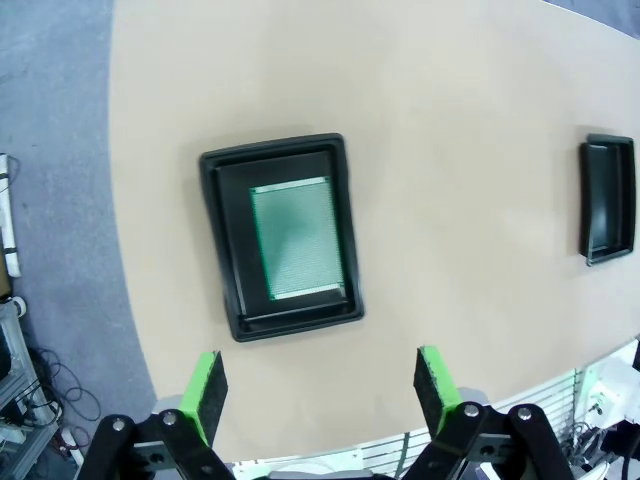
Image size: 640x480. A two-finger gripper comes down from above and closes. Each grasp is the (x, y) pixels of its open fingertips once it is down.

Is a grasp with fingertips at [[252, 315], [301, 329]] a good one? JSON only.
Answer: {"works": false, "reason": "finger_hits_object"}

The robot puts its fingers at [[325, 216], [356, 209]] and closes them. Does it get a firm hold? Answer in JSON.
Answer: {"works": true}

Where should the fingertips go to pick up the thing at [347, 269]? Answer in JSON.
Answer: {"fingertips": [[208, 250], [240, 245]]}

